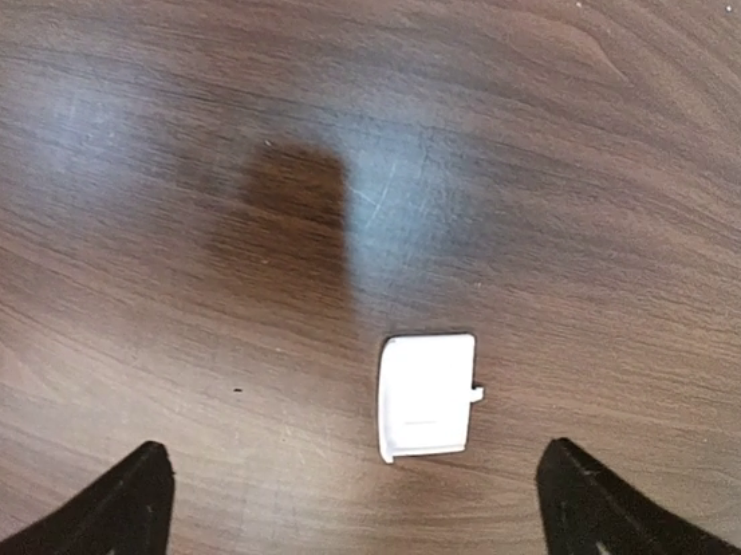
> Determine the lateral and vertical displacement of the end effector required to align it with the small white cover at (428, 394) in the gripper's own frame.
27 millimetres to the right and 32 millimetres down.
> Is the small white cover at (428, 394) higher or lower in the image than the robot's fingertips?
Higher.
